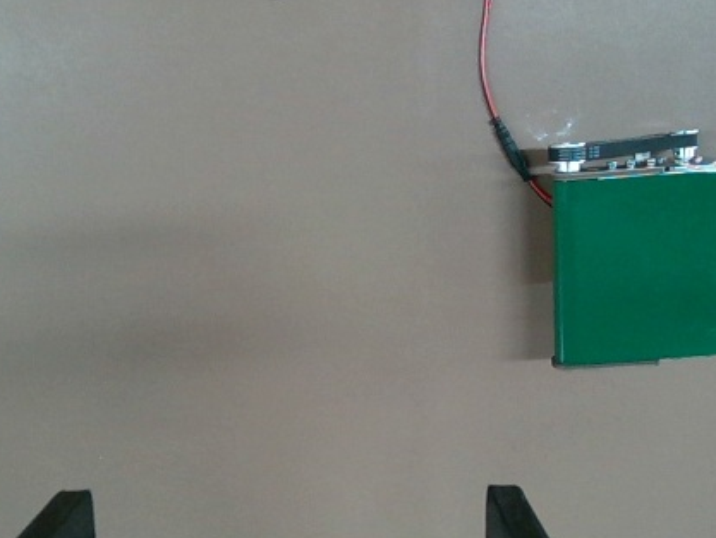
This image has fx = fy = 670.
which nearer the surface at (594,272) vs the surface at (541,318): surface at (594,272)
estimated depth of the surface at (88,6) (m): 0.531
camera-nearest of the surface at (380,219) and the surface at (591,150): surface at (591,150)
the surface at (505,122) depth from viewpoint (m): 0.557
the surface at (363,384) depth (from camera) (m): 0.618
